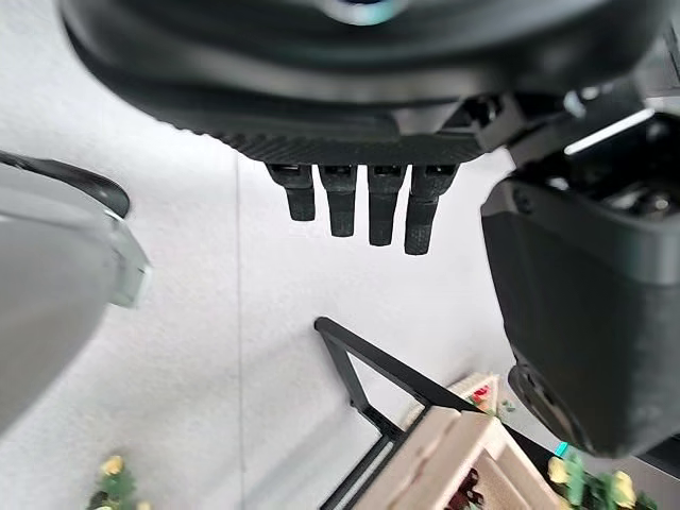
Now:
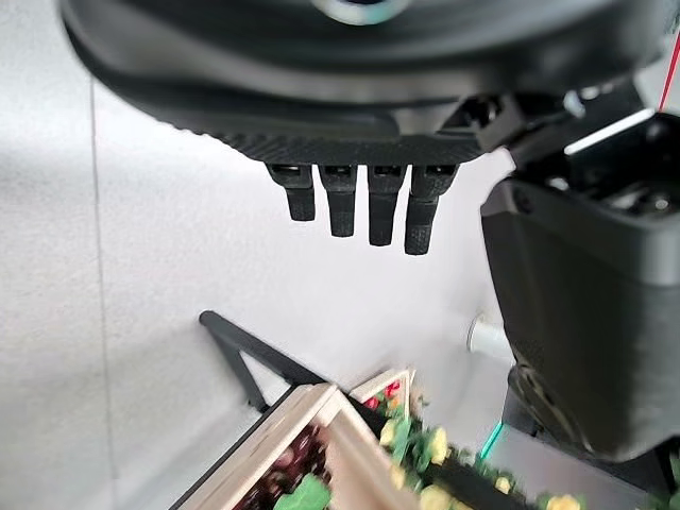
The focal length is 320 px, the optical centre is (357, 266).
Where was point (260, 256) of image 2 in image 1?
[365, 263]
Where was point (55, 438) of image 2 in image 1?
[199, 435]
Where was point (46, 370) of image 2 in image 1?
[194, 374]
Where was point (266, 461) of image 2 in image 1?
[443, 494]
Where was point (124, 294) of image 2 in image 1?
[256, 304]
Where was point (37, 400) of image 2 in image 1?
[187, 401]
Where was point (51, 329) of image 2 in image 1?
[200, 338]
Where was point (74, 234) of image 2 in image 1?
[220, 250]
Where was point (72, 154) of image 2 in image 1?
[219, 176]
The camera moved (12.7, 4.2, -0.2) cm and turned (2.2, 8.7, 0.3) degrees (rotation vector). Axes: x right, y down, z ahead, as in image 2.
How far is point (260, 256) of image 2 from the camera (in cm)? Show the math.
Match in image 1: (365, 263)
Lens distortion: small
Corrected for the turn = (365, 263) rotated by (-2.2, -8.7, -0.3) degrees = (316, 275)
Parallax in x = 316 − 260 = 56 px
Pixels from centre = 316 − 357 = -41 px
Depth = (focal length × move right − pixels from centre × move ahead) ÷ parallax = (320 × 12.7 − (-41) × (-0.2)) ÷ 56 = (4064 − 8.2) ÷ 56 = 4055.8 ÷ 56 = 72.4 cm
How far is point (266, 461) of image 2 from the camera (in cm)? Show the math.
Match in image 1: (443, 494)
Lens distortion: small
Corrected for the turn = (443, 494) rotated by (-2.2, -8.7, -0.3) degrees = (395, 506)
Parallax in x = 395 − 266 = 129 px
Pixels from centre = 395 − 357 = 38 px
Depth = (focal length × move right − pixels from centre × move ahead) ÷ parallax = (320 × 12.7 − 38 × (-0.2)) ÷ 129 = (4064 − (-7.6)) ÷ 129 = 4071.6 ÷ 129 = 31.6 cm
